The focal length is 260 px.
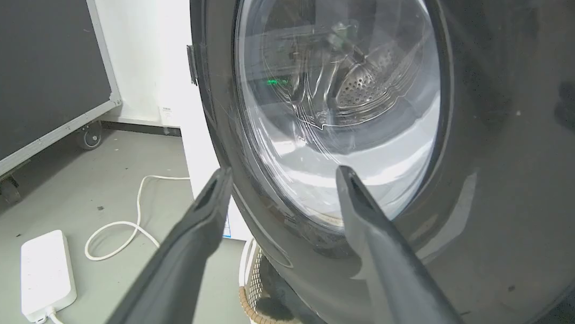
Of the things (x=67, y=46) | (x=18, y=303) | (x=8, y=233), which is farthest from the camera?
(x=67, y=46)

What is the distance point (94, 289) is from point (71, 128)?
650 mm

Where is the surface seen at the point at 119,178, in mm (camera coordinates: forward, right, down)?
(947, -615, 59)

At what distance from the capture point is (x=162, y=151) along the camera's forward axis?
1.100 meters

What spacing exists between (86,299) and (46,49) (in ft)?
2.581

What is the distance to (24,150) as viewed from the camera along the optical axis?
0.782m

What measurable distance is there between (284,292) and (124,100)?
110.8cm

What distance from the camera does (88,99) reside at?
3.288ft

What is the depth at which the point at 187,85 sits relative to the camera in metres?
0.467

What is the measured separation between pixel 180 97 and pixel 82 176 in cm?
75.3

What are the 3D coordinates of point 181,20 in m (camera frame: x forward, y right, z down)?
(0.410, -0.170, -0.225)

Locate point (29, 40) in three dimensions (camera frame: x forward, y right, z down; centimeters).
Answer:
(75.5, -78.8, -37.0)

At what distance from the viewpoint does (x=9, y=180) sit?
787 mm

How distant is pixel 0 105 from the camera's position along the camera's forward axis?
2.323 ft

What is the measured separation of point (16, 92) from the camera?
0.747 meters

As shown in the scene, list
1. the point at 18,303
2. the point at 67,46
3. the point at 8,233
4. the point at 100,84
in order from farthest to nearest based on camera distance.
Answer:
the point at 100,84 → the point at 67,46 → the point at 8,233 → the point at 18,303

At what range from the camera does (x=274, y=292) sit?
52.9cm

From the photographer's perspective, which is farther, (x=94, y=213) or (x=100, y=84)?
(x=100, y=84)

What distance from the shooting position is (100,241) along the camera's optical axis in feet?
2.322

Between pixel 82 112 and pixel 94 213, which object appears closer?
pixel 94 213

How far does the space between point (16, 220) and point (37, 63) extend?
0.494m

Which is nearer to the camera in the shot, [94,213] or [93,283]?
[93,283]

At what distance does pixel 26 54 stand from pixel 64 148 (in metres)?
0.487
